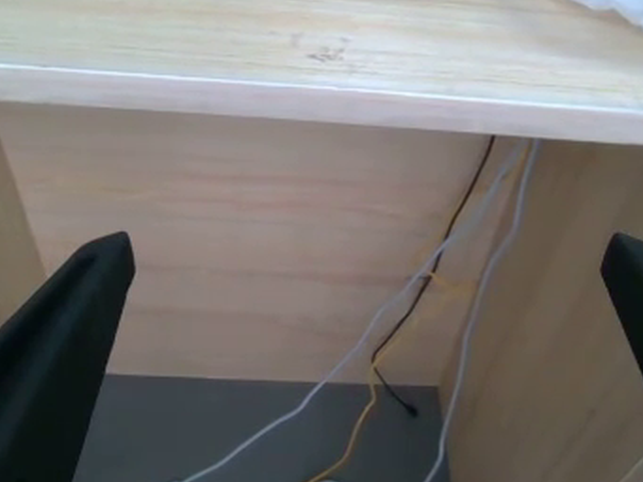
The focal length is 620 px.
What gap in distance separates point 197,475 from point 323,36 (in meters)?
0.984

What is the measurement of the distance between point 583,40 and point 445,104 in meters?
0.121

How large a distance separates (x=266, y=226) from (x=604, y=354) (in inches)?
20.65

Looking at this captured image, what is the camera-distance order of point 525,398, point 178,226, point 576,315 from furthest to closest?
point 178,226, point 525,398, point 576,315

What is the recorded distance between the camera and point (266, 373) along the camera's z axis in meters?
1.237

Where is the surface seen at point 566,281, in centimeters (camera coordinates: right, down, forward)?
(29.4, 5.0, 74.9)

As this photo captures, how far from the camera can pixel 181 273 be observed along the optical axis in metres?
1.050

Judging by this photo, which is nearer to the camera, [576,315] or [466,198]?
[576,315]

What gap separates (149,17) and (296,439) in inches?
38.85

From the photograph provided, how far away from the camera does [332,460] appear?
1.146 metres

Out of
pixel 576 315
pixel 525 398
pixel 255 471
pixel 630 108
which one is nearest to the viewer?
pixel 630 108

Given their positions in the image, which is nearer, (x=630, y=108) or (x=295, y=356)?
(x=630, y=108)

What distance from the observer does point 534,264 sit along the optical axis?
32.94 inches

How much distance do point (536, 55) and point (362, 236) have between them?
0.681 meters

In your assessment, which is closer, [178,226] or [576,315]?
[576,315]

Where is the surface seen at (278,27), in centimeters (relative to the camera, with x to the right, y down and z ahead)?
(-2.1, -10.5, 31.6)

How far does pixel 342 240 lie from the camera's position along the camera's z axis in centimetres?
99.9

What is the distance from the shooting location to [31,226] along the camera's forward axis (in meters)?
0.980

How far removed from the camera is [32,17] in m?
0.299

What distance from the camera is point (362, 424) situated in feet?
3.929

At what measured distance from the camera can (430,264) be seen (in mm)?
1033

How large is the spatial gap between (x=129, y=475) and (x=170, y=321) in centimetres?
28.8

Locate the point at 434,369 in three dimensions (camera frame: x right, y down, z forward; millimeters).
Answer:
(222, 256, 1218)
